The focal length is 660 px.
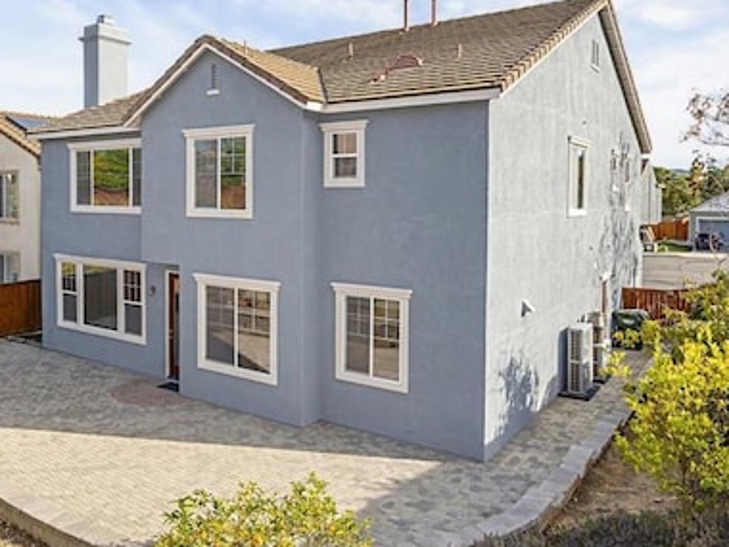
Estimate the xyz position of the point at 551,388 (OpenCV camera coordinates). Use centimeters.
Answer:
(401, 251, 1523)

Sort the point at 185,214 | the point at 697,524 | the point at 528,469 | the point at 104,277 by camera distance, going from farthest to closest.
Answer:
the point at 104,277 > the point at 185,214 > the point at 528,469 > the point at 697,524

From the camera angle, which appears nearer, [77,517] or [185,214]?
[77,517]

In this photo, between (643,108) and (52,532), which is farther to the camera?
(643,108)

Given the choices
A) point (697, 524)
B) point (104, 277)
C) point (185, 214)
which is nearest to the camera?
point (697, 524)

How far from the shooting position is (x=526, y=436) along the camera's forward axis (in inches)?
517

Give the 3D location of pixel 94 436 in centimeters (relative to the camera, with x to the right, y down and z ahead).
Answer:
(-508, 307, 1188)

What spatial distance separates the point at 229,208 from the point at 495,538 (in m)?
8.20

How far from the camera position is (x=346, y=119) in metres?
12.5

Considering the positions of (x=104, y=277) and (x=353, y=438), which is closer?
(x=353, y=438)

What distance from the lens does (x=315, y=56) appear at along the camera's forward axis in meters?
17.5

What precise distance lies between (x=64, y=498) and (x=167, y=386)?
19.3 ft

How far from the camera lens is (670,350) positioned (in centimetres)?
1628

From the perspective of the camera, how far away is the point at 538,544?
8.06 m

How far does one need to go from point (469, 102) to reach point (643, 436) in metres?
5.81

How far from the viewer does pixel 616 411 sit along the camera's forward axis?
48.2 ft

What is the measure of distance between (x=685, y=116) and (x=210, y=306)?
26.9 metres

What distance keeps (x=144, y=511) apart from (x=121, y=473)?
5.04 ft

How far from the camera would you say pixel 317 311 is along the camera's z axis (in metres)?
13.0

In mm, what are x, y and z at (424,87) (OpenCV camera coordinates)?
(1010, -3257, 11624)

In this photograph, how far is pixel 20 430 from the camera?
11.9 metres

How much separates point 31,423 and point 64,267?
22.2 ft

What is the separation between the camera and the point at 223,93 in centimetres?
1328
